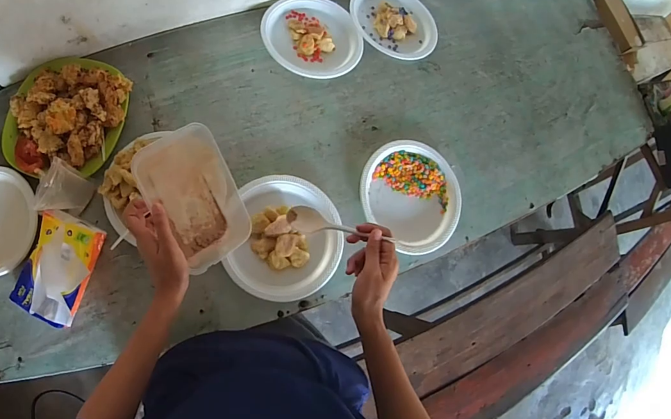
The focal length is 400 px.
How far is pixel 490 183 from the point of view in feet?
2.73

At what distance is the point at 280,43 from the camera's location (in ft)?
2.39

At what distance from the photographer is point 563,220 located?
188.1 cm

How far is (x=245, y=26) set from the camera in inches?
29.23

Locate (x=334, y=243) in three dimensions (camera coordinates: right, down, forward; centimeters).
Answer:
(0.0, 5.7, 68.4)

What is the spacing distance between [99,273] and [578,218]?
2024 millimetres

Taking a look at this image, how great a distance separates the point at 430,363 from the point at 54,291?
0.87 m

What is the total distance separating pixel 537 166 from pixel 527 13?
0.49 meters

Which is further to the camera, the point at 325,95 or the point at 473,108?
the point at 473,108

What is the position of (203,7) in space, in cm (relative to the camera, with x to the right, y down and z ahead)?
(-23.6, -39.8, 66.5)

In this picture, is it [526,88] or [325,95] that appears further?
[526,88]

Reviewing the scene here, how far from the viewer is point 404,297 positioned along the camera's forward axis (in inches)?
61.69

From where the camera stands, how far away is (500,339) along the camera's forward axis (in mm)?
1020

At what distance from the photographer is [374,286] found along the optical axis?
46.6cm

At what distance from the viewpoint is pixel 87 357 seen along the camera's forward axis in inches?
20.92

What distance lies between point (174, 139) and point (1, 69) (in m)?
0.45

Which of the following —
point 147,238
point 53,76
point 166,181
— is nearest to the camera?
point 147,238

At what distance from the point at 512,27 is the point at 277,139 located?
77.4cm

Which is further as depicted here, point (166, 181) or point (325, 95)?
point (325, 95)

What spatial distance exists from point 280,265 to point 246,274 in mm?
58

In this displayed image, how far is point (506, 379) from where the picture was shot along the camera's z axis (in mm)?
998

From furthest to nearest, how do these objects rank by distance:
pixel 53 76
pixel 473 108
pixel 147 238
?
pixel 473 108, pixel 53 76, pixel 147 238

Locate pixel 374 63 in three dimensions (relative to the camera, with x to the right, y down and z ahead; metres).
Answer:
(0.094, -0.299, 0.788)
